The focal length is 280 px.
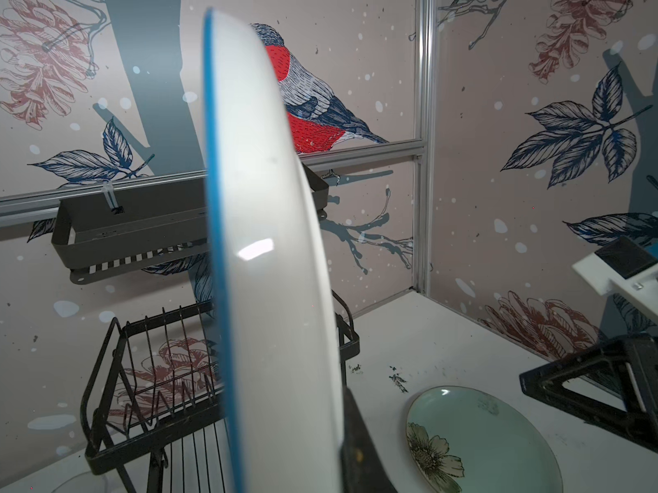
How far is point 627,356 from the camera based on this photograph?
0.202m

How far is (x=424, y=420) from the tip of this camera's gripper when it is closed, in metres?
0.475

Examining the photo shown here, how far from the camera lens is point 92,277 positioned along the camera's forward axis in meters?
0.356

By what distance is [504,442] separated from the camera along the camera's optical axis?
0.447 meters

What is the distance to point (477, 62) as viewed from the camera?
24.37 inches

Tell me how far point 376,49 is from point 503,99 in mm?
302

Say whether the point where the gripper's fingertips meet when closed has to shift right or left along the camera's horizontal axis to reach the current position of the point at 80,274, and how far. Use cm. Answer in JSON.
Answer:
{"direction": "left", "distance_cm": 32.6}

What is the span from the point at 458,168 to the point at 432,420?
21.46 inches

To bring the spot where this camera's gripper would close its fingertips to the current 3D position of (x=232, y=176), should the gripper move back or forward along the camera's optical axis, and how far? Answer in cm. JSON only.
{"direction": "back", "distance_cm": 4.2}

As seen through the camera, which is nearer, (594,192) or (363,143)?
(594,192)

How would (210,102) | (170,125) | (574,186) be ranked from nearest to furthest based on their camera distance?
(210,102), (170,125), (574,186)

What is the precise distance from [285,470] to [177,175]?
514mm

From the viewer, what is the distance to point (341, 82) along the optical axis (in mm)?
641

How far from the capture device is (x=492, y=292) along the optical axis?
2.430 feet

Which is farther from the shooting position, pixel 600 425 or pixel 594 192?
pixel 594 192

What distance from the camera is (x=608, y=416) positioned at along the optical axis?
20.4 cm

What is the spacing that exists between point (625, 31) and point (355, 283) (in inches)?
26.26

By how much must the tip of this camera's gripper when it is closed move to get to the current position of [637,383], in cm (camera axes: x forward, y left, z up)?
(10.5, -21.3, -3.8)

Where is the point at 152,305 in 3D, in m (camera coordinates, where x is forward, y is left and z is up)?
(0.542, 0.354, -0.110)

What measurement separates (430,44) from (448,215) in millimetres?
407

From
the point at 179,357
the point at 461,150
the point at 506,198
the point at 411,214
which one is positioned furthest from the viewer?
the point at 411,214

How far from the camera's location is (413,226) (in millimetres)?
875

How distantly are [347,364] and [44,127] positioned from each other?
2.214ft

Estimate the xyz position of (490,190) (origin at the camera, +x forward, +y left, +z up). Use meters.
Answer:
(0.672, -0.378, 0.124)

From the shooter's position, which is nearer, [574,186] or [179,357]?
[574,186]

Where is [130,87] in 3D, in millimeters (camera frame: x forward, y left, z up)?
(444, 335, 250)

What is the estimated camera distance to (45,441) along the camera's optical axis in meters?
0.487
